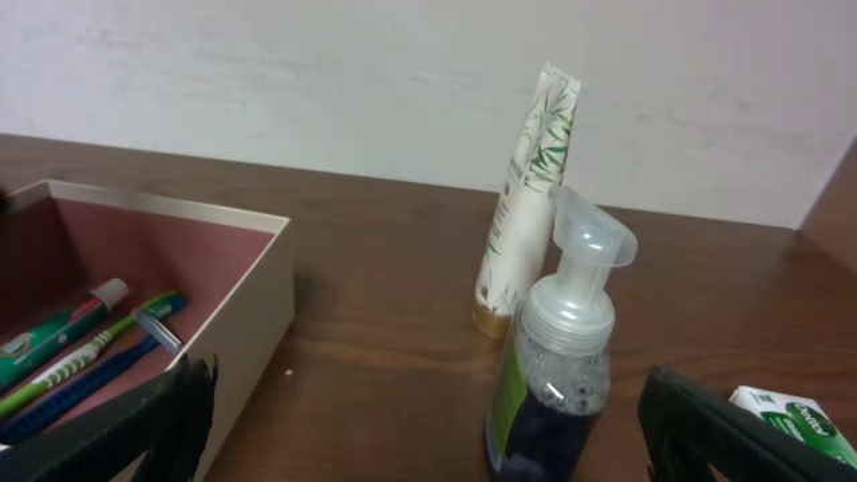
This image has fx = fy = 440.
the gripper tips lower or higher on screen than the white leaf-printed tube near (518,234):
lower
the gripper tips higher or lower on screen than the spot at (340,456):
higher
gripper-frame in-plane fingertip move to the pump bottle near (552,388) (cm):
6 to the right, then 7 down
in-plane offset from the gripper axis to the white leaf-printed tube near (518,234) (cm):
7 to the right, then 5 down
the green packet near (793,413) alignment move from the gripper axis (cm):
24 to the right, then 15 down
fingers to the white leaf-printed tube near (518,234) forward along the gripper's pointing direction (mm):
211
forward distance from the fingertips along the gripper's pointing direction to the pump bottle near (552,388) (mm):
75
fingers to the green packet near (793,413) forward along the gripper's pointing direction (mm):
141
